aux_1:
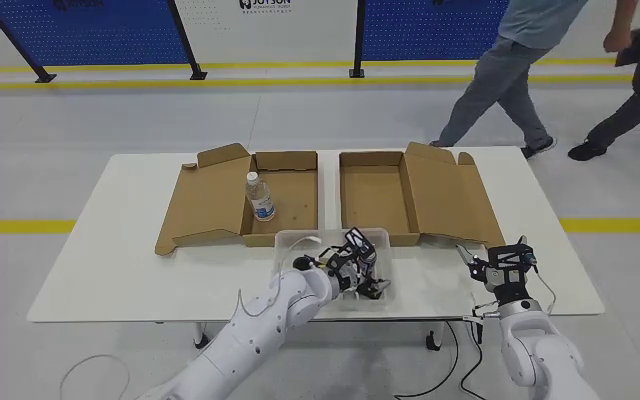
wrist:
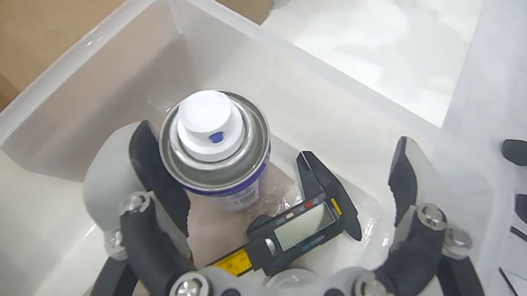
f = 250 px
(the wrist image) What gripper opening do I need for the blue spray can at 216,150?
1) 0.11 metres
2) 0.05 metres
2) 0.05 metres
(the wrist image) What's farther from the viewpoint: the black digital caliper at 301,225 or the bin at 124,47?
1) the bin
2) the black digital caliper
2) the black digital caliper
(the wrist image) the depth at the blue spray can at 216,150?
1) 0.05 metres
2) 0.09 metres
2) 0.09 metres
